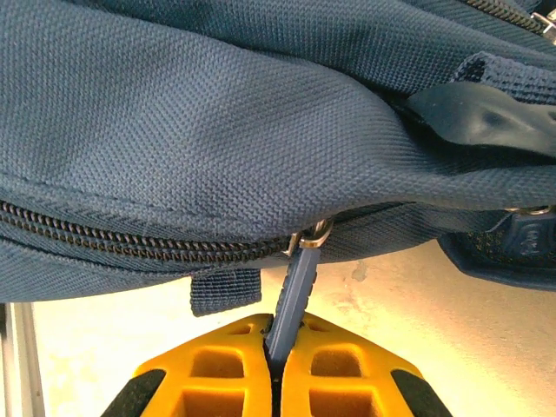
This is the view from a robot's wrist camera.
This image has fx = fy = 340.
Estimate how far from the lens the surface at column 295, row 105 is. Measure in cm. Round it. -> I'd say 7 cm.
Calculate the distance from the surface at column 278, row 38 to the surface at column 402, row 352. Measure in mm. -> Just about 190 mm.
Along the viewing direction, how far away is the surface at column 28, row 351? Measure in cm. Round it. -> About 32 cm.
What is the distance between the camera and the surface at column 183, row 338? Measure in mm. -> Its depth is about 259 mm.
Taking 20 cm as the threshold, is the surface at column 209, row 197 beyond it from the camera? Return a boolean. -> False
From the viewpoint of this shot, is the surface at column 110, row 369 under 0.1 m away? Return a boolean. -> False
